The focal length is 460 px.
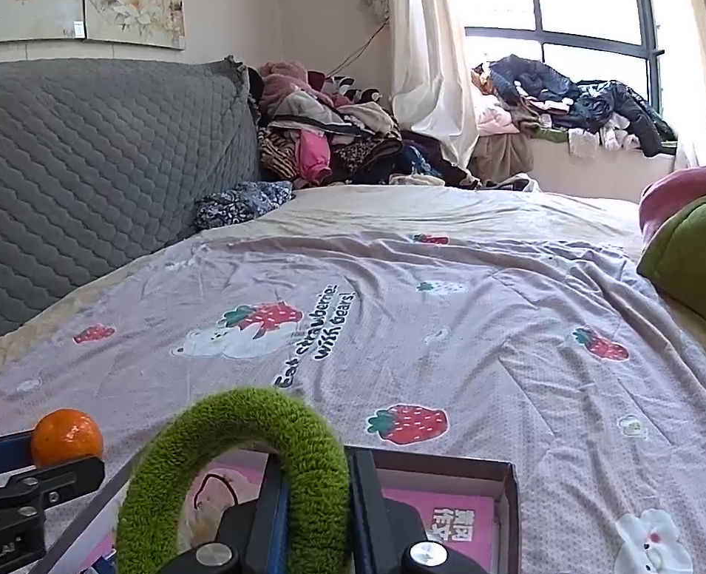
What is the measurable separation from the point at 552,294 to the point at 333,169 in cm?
140.8

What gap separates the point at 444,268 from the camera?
0.755m

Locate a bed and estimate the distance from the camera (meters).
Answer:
(475,313), 0.589 meters

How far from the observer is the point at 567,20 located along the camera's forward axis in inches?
104.28

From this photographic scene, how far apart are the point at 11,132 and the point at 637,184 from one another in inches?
116.98

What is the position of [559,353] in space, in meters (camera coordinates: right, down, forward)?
(0.242, 0.070, 0.488)

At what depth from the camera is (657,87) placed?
257.5 cm

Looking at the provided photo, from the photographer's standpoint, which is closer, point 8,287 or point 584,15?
point 8,287

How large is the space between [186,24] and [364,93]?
108.2cm

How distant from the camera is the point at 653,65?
8.307 feet

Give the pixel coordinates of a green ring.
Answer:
(172,484)

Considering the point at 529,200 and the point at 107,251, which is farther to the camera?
the point at 529,200

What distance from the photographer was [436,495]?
31.1 cm

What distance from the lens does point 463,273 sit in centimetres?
72.8

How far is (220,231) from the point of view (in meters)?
1.218

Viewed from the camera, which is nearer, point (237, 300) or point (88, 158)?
point (237, 300)

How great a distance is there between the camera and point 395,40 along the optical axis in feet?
7.415

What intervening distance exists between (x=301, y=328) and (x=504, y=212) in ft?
2.719

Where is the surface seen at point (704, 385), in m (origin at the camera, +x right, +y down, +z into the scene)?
(0.389, 0.089, 0.379)
